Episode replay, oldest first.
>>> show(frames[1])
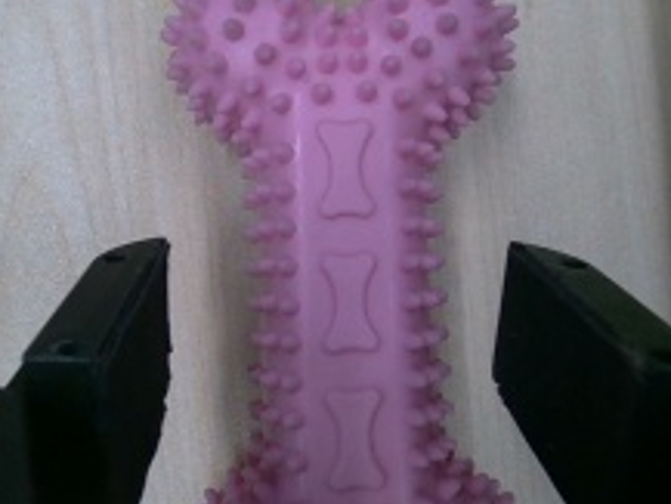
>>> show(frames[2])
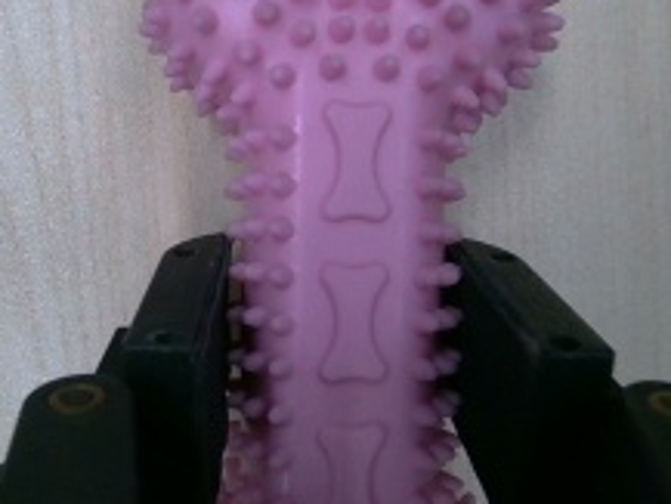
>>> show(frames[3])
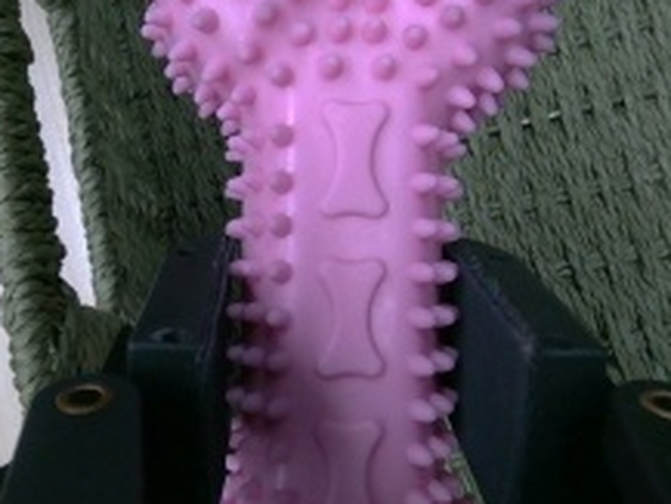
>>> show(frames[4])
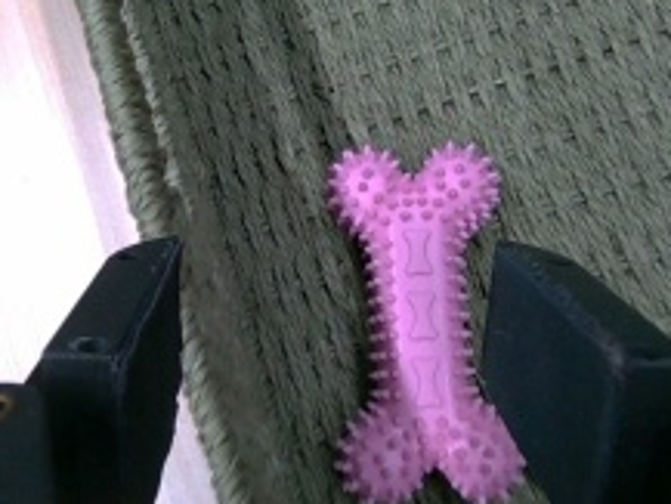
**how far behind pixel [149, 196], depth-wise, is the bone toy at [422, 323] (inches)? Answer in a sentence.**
I'd say 3.1 inches.

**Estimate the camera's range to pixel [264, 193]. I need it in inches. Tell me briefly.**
9.8 inches from the camera.

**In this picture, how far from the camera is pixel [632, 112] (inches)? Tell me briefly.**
About 9.9 inches from the camera.

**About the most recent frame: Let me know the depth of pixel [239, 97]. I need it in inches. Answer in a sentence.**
I'd estimate 10.1 inches.

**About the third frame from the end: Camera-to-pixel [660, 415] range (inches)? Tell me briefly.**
2.6 inches from the camera.

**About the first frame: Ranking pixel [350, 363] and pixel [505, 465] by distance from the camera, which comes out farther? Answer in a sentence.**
Pixel [505, 465] sits farther back.

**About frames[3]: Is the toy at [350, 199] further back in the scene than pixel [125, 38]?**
no

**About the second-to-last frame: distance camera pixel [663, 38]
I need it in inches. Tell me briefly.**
About 9.0 inches from the camera.

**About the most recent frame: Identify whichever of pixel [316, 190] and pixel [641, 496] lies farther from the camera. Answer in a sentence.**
Pixel [316, 190] is further.

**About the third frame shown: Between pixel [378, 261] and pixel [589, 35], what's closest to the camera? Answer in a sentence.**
Pixel [378, 261] sits closer.

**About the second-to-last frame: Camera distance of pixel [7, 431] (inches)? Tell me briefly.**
Somewhere near 9.0 inches.

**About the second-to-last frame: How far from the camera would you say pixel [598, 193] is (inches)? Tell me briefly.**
8.9 inches or so.

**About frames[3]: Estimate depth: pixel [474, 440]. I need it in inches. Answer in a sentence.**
It's roughly 3.2 inches from the lens.

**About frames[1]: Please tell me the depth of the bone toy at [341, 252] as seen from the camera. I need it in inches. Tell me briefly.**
Around 4.2 inches.

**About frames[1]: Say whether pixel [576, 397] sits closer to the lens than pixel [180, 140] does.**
yes

